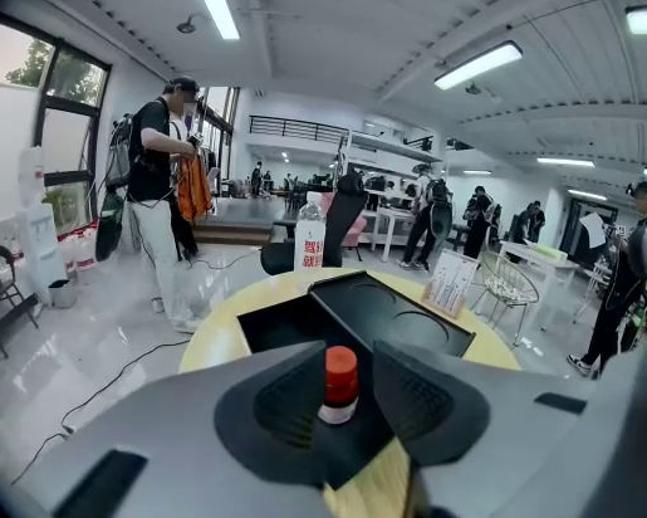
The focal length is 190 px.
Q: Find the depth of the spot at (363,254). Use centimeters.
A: Its depth is about 292.9cm.
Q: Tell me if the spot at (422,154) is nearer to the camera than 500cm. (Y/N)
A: Y
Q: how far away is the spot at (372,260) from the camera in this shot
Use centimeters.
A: 271.7cm or so.
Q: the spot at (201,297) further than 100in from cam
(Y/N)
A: N
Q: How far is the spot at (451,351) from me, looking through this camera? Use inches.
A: 8.1in or so.
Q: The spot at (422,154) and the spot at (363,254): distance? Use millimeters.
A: About 2084mm, straight-line.
